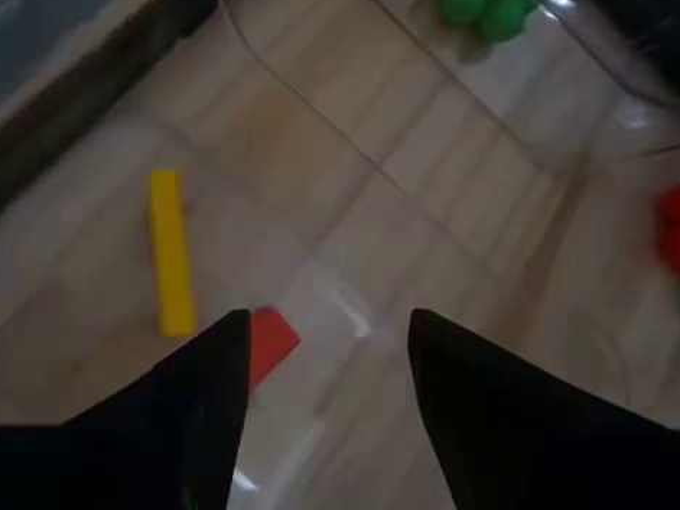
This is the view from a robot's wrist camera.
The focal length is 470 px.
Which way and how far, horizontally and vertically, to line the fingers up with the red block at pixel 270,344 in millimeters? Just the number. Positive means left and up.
21, -61
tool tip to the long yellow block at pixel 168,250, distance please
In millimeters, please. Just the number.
121
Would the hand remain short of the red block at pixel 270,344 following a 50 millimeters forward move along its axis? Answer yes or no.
Yes
